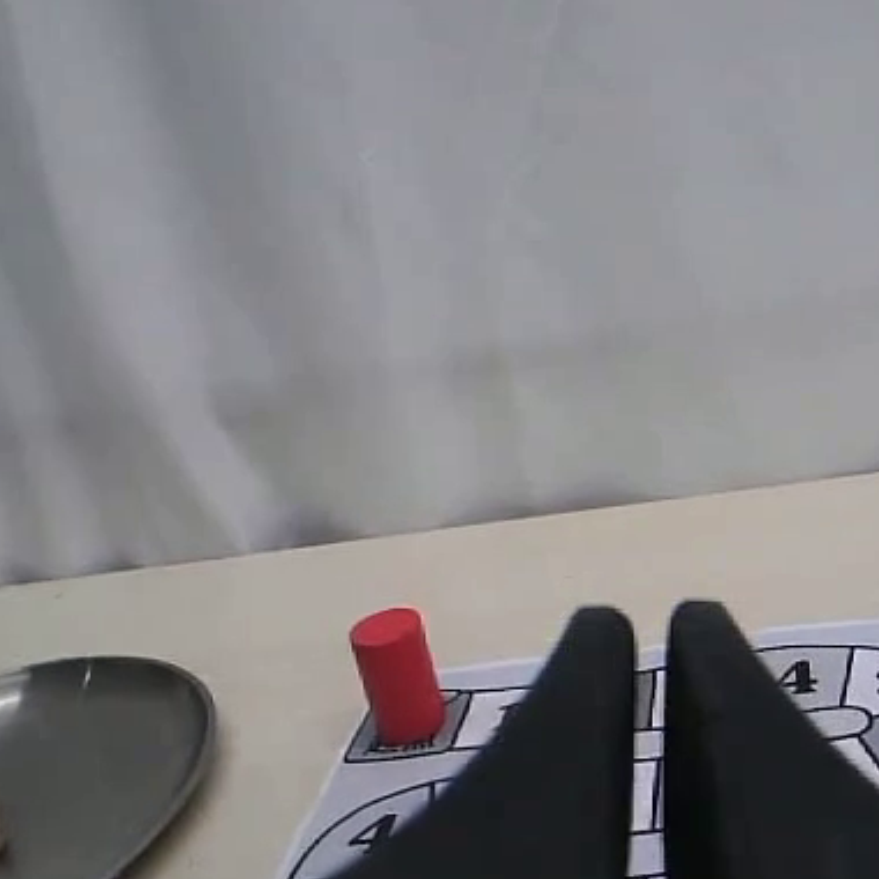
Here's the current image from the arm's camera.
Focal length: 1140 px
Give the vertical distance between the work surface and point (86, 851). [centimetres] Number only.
0.0
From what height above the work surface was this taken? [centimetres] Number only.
30.4
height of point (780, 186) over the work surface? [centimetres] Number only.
19.0
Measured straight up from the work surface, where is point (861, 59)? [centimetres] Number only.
25.2
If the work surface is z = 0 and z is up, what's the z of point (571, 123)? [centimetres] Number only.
24.6
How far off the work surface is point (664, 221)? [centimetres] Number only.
18.0
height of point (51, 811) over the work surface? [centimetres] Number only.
0.0
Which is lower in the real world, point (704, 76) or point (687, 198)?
point (687, 198)
